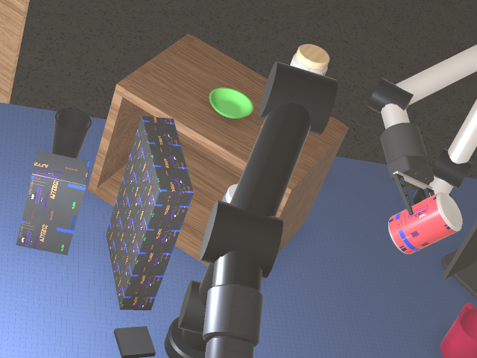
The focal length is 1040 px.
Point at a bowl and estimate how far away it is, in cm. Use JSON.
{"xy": [230, 103], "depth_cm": 182.0}
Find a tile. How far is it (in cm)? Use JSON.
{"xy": [134, 342], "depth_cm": 167.9}
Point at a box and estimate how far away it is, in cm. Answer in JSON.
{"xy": [148, 212], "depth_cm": 161.0}
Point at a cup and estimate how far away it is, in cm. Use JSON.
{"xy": [70, 132], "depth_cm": 188.6}
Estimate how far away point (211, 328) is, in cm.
123.3
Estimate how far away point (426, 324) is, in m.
1.929
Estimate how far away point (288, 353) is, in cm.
177.3
